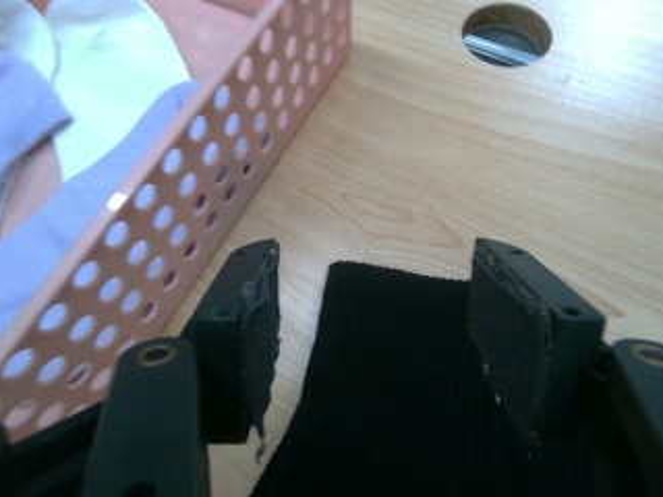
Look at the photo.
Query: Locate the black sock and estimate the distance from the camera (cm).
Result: (x=386, y=413), 17.2 cm
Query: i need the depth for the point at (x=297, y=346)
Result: about 19.4 cm
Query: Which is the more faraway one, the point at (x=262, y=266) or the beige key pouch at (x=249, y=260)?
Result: no beige key pouch in view
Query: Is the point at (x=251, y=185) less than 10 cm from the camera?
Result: no
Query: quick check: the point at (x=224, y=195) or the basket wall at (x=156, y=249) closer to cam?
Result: the basket wall at (x=156, y=249)
